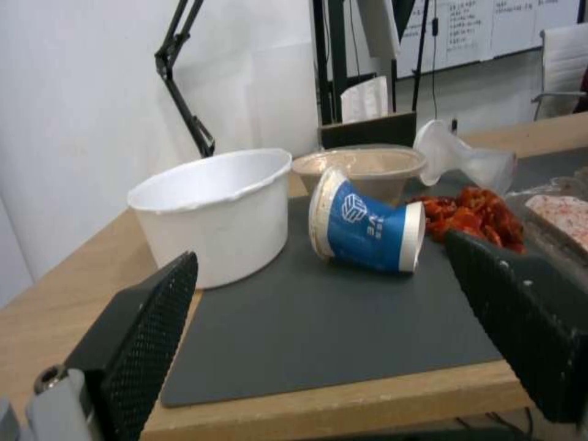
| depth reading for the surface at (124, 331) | 7.8 centimeters |
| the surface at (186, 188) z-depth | 50.7 centimeters |
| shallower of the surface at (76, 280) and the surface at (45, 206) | The surface at (76, 280) |
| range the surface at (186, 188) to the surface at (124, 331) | 45.5 centimeters |
